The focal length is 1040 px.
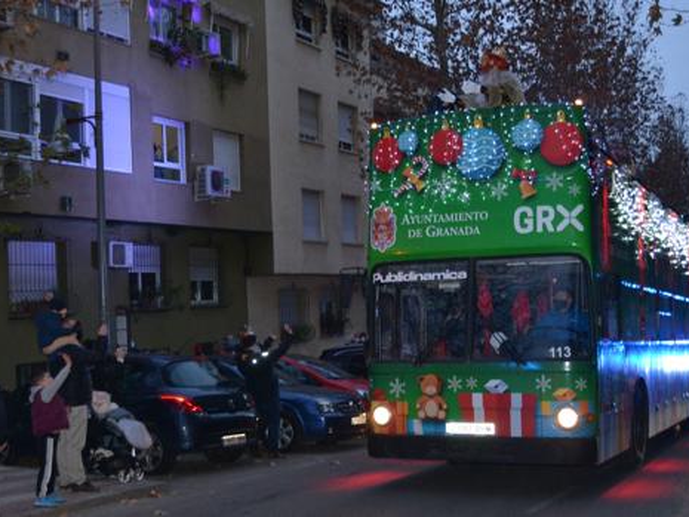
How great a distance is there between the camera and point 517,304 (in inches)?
393

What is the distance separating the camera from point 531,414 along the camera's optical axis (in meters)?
9.86

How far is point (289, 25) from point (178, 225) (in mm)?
7677

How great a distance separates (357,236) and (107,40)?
12355mm

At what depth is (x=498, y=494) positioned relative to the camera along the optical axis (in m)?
10.7

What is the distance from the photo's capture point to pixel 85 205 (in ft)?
67.2

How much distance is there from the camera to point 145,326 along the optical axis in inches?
920

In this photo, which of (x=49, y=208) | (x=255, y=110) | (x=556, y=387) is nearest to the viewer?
(x=556, y=387)

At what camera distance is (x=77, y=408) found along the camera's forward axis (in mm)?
11165

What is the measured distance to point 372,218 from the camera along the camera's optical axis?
1089 cm

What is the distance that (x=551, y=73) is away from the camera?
25.9m

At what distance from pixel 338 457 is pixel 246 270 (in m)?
12.5

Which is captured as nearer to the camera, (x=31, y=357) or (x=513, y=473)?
(x=513, y=473)

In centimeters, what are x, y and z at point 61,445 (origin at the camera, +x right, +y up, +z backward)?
(-310, -205, -1134)

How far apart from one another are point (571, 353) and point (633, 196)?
3.16m

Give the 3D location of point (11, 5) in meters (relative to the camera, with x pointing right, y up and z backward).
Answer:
(-3.94, 3.00, -12.23)

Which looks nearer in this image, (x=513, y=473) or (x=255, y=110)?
(x=513, y=473)

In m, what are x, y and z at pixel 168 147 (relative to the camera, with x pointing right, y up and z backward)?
(-4.00, 2.52, -23.52)

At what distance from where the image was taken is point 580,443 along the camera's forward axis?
9.71 meters

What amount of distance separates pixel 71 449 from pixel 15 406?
2.41 m

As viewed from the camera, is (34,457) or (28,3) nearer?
(28,3)

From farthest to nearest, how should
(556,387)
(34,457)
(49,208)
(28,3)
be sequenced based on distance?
(49,208) > (34,457) > (28,3) > (556,387)

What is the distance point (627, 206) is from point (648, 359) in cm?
209
